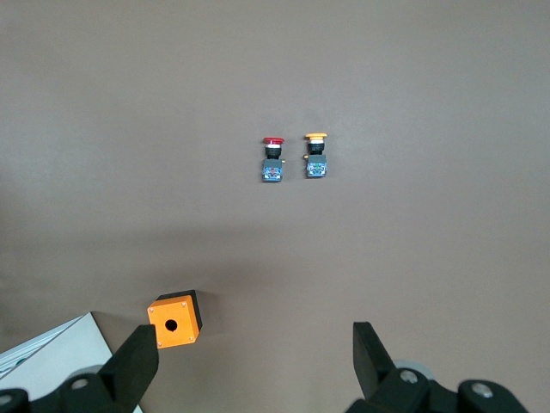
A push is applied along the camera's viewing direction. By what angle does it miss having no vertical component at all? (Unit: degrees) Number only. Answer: 84
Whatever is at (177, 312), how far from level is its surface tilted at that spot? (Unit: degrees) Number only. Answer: 2
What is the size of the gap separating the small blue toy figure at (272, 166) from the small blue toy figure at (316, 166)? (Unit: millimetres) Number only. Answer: 37
